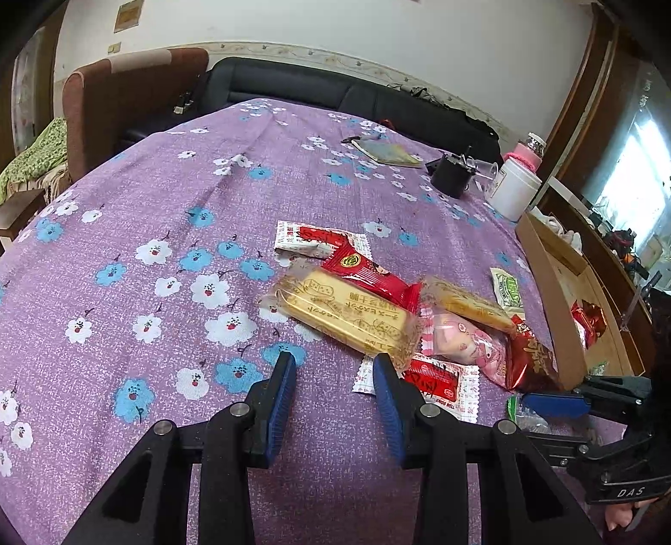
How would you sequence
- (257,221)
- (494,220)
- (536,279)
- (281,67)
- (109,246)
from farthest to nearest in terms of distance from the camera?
(281,67) > (494,220) > (536,279) > (257,221) > (109,246)

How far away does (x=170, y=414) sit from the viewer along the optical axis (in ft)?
0.291

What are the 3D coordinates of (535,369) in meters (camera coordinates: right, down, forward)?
(0.150, 0.069, 0.145)

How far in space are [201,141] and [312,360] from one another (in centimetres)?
30.1

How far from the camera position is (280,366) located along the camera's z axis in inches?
4.11

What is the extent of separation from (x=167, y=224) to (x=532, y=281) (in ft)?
1.298

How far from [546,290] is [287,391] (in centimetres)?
31.7

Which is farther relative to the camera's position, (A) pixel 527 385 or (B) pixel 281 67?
(B) pixel 281 67

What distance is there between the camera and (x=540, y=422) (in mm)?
126

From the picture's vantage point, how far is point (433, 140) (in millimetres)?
1280

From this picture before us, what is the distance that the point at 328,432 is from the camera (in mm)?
107

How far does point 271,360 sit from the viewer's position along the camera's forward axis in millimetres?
125

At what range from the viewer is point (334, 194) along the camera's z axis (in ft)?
0.853

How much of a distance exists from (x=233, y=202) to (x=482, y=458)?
0.754 feet

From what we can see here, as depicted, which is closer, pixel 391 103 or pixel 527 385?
pixel 527 385

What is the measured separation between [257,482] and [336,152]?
389 mm

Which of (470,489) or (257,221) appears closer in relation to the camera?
(470,489)

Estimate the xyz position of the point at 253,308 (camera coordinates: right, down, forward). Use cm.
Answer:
(-4.7, 2.0, 14.3)

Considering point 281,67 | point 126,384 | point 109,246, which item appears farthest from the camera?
point 281,67

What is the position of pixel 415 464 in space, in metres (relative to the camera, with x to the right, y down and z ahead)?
(0.023, 0.054, 0.058)

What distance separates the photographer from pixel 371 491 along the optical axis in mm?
89

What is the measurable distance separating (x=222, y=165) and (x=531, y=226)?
0.419 m

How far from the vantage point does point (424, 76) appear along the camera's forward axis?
3.945 feet
